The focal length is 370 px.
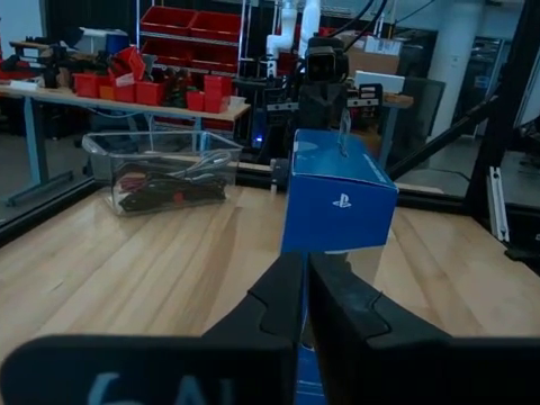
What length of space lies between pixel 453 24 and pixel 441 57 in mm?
419

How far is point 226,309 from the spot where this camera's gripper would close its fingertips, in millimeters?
295

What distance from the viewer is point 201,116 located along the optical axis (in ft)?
7.088

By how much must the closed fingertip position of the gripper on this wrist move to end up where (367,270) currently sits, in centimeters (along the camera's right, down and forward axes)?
(5.3, 2.5, 13.2)

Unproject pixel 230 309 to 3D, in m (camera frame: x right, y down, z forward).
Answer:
(-0.042, 0.113, 0.384)

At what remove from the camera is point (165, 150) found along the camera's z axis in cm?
64.7

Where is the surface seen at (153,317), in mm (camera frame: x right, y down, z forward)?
(-115, 114, 360)

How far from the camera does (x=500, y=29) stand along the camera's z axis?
4762mm

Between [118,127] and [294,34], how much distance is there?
1.791m

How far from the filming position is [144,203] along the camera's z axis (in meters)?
0.585

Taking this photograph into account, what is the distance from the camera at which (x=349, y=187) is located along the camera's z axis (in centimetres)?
21.8

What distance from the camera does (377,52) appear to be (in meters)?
2.461

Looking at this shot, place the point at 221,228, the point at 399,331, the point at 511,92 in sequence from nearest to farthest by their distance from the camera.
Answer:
the point at 399,331
the point at 221,228
the point at 511,92

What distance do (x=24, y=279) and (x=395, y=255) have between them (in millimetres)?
478

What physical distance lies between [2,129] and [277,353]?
549.6 cm

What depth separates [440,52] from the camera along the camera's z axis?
188.22 inches

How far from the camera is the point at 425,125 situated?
2.871 meters

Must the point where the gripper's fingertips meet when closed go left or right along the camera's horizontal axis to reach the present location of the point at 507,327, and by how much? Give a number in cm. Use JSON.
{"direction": "right", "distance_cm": 25.9}

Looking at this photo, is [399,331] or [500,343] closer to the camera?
[500,343]

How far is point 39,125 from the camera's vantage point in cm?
275.8

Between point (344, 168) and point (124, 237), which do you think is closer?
point (344, 168)

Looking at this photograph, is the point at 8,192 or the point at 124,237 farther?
the point at 8,192

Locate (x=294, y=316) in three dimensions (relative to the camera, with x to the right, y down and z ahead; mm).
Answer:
(4, 21, 66)

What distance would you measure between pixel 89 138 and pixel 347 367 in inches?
24.06

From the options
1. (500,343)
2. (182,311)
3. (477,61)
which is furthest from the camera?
(477,61)

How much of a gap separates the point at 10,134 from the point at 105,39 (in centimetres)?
166.7

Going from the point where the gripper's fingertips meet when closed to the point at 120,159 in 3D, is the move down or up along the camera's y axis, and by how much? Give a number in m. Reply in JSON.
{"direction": "up", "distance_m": 0.084}
